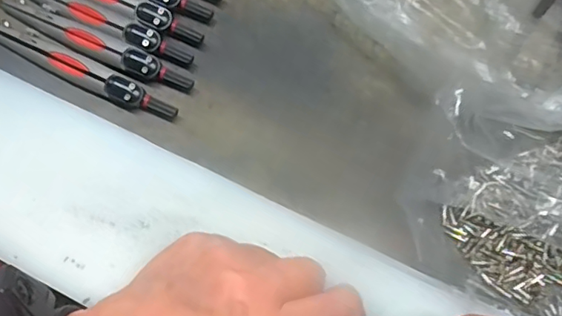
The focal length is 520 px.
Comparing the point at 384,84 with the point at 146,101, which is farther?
the point at 384,84

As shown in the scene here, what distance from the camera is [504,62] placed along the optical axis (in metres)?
0.341

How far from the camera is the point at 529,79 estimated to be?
0.338 m

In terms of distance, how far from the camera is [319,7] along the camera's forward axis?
338 millimetres

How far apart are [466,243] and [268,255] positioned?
120 mm

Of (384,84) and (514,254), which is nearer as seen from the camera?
(514,254)

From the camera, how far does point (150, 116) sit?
0.293 metres

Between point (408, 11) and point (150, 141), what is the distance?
0.520 ft

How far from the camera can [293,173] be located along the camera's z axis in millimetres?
299

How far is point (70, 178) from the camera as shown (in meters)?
0.264

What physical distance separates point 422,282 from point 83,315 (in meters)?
0.172

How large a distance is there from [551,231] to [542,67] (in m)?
0.100

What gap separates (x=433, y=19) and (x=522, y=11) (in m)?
0.054

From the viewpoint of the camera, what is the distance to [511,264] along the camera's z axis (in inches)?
11.51

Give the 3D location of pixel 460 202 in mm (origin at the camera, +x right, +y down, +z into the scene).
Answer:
(91, 25, 301)

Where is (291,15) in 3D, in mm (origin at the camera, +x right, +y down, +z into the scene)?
(3, -85, 332)

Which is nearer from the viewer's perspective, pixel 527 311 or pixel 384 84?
pixel 527 311

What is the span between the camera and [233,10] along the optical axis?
12.81 inches

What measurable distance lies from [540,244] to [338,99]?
128mm

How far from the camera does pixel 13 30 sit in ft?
0.949

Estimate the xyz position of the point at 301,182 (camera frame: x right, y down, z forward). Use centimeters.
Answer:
(0.9, 1.5, 29.8)
